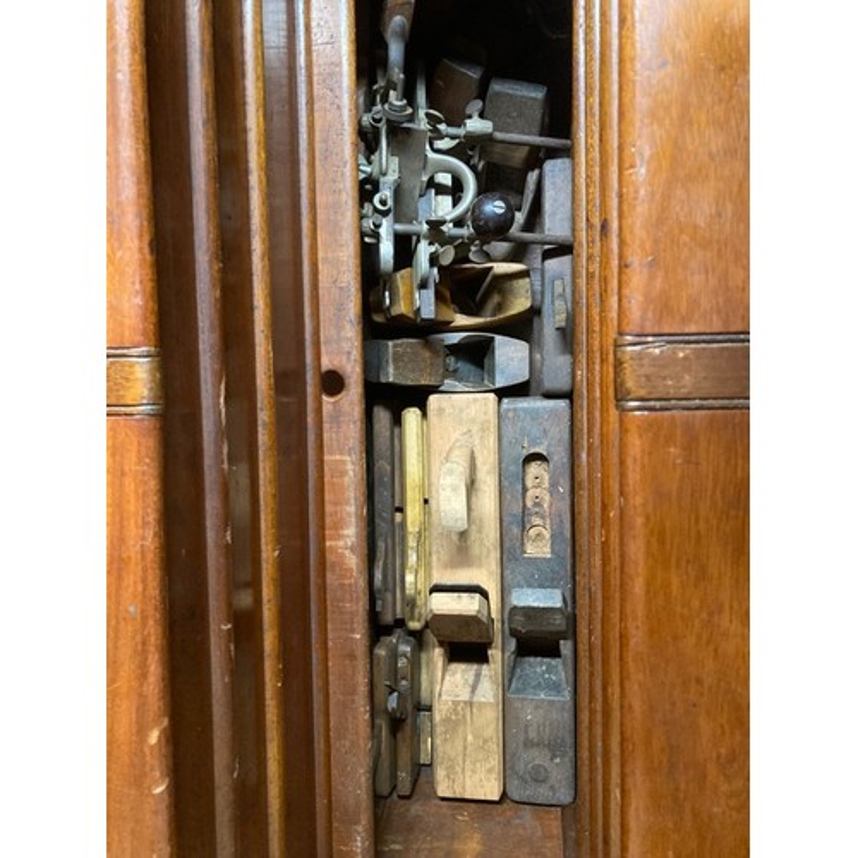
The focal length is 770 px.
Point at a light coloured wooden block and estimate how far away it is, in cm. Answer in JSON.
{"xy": [467, 575], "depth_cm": 80.2}
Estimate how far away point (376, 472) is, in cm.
81.3
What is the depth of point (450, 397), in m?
0.808
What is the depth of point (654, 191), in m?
0.603
